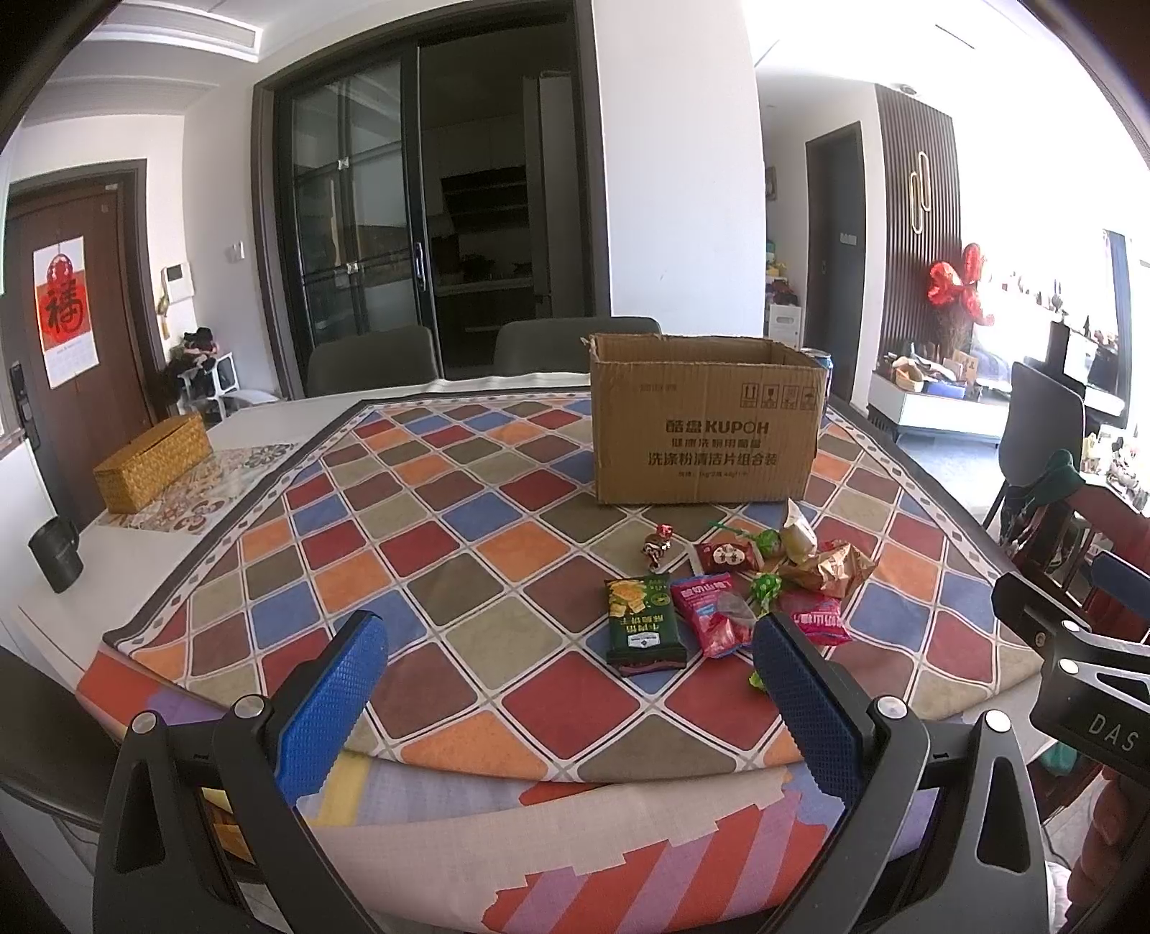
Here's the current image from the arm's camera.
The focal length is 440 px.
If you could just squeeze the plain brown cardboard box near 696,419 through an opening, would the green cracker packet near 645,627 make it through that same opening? yes
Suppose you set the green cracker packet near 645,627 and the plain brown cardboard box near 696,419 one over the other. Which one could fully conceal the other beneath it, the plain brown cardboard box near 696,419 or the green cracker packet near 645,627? the plain brown cardboard box
